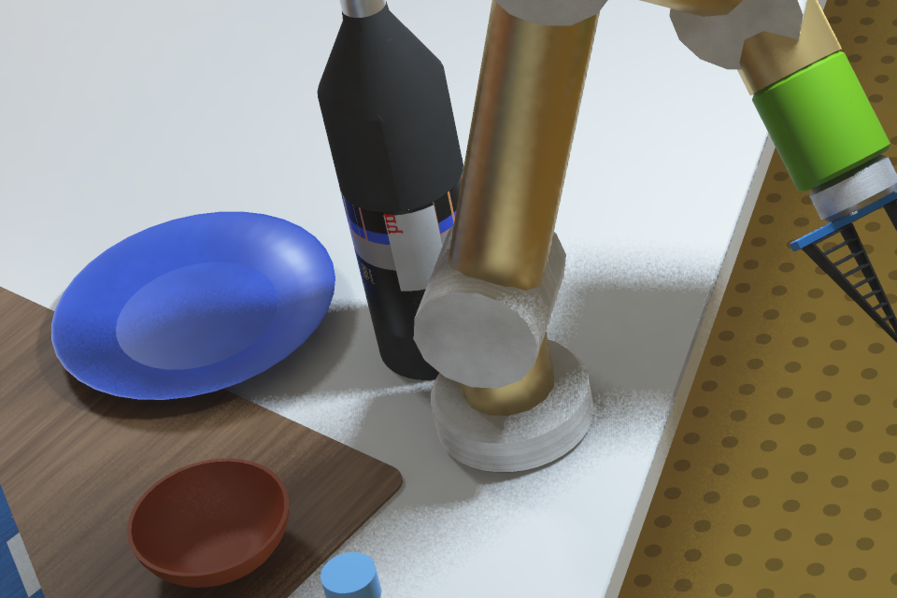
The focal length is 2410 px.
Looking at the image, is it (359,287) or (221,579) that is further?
(359,287)

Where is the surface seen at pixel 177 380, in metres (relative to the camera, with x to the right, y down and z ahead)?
(-0.199, 0.060, 1.774)

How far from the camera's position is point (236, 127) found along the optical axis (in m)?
2.04

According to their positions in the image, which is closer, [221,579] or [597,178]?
[221,579]

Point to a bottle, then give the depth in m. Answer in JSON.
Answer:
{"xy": [391, 167], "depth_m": 1.628}

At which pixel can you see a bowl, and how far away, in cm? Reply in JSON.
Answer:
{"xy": [209, 522], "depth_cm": 166.2}

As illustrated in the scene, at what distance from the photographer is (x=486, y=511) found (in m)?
1.64

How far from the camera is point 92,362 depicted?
180.5 centimetres

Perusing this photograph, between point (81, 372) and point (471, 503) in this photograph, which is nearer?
point (471, 503)

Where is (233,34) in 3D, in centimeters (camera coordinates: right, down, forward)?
(-19.2, -23.6, 215.6)

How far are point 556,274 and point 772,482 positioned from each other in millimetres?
1248

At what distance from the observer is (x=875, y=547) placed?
2.71 metres

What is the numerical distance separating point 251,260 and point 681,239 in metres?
0.33

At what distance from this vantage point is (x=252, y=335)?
181.1 centimetres

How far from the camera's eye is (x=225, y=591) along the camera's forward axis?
1.61 meters

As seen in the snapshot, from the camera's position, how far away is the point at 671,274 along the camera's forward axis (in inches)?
70.73

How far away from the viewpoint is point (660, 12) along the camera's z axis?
2.07 m

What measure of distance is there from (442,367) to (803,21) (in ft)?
1.09

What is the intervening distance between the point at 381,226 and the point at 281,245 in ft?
0.76
